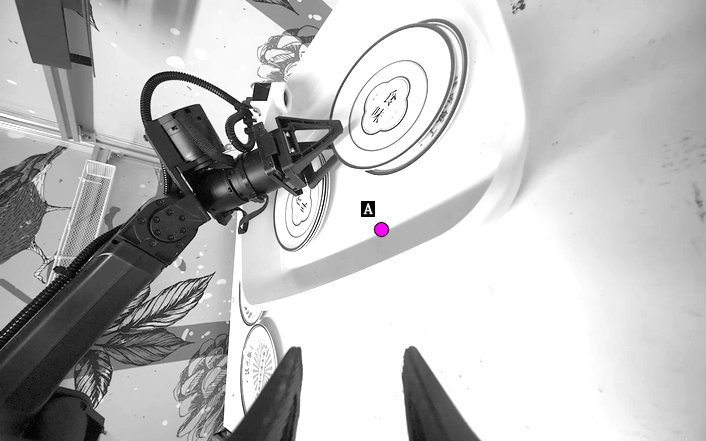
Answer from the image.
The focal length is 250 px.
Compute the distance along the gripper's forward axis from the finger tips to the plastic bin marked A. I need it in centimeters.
21.7 cm.
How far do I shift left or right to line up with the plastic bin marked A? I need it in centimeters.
From here, 4.2 cm right.
